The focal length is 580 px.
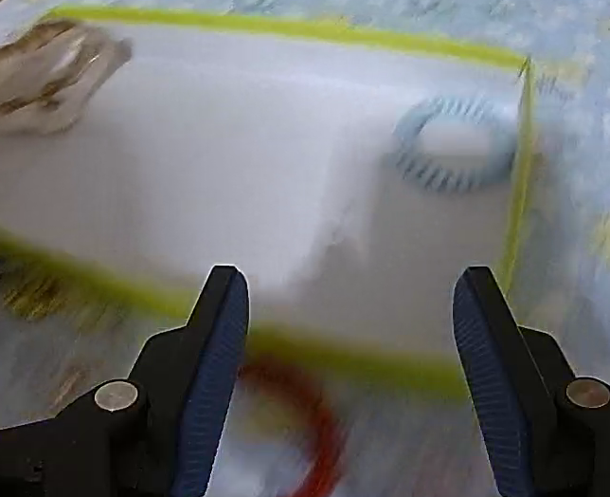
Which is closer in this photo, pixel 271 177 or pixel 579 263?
pixel 579 263

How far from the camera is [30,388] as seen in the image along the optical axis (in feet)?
0.674

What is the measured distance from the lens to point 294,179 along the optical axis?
0.249 meters

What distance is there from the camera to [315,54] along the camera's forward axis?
10.78 inches

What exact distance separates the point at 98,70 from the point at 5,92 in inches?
2.58

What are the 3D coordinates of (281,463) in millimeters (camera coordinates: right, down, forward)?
(-8, 71, 182)

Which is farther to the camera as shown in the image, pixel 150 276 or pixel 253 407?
pixel 150 276

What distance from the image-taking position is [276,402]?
195 millimetres

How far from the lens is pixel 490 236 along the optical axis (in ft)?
0.719

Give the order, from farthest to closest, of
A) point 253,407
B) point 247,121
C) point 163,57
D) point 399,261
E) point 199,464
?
1. point 163,57
2. point 247,121
3. point 399,261
4. point 253,407
5. point 199,464

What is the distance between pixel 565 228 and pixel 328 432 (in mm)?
123

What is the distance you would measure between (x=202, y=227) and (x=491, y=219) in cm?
11.7

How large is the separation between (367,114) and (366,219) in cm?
6.2

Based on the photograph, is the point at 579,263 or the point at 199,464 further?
the point at 579,263

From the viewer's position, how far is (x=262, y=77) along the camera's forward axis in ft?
0.958

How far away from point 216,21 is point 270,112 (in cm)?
5.8

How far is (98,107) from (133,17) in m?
0.055

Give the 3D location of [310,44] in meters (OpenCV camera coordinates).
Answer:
(0.002, -0.099, 0.271)

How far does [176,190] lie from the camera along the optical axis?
25.4 cm

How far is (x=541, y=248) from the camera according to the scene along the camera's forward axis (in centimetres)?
21.6

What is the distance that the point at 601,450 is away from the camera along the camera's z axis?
6.6 centimetres

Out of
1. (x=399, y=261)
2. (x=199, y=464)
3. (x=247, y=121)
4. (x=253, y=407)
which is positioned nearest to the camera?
(x=199, y=464)

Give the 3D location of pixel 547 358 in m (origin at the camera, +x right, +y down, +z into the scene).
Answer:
(0.038, 0.019, 0.088)
